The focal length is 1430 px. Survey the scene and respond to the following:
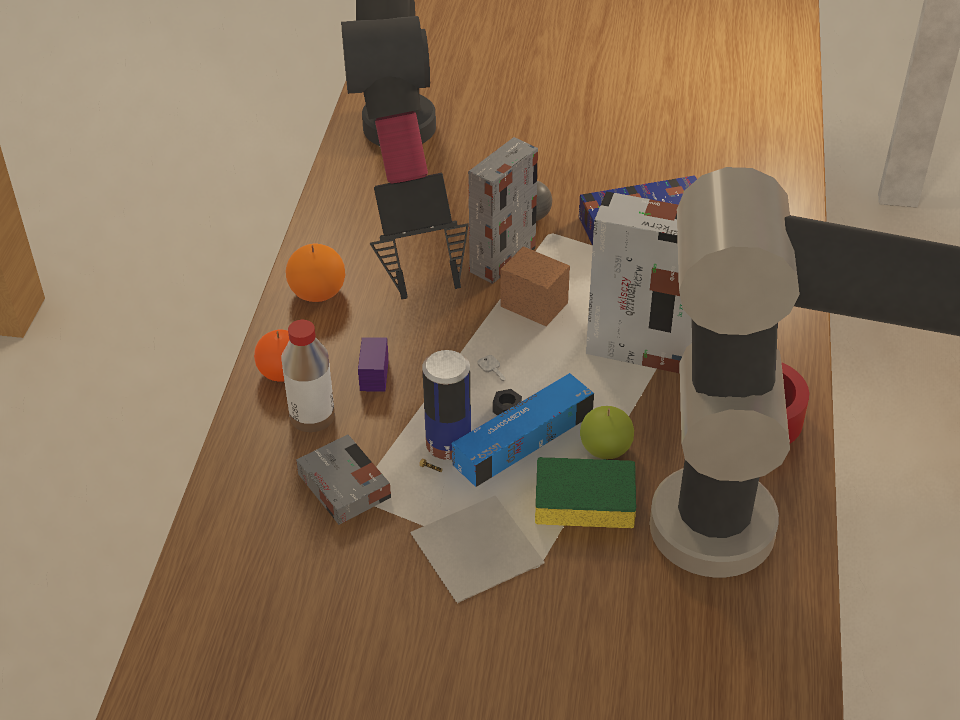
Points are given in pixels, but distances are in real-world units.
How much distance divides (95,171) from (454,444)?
2.21 metres

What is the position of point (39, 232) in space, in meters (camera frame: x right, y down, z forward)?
(-1.042, -0.301, 3.373)

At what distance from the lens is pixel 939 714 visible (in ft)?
7.98

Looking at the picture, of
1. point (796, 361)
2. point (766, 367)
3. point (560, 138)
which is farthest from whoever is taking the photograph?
point (560, 138)

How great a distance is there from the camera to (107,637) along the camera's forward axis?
2.55 meters

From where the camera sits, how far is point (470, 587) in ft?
5.00

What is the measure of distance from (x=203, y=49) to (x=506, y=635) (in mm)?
2822

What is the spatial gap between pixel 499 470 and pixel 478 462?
46 mm

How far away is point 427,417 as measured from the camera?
5.313 ft

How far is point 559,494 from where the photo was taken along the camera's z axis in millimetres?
1574

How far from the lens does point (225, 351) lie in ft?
10.10

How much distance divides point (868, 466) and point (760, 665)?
1.46m

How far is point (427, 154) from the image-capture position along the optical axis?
208.4 centimetres

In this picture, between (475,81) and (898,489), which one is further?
(898,489)

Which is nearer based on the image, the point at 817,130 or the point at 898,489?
the point at 817,130

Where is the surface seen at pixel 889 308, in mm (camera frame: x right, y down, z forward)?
(369, -46, 1287)

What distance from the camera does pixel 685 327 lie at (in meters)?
1.70
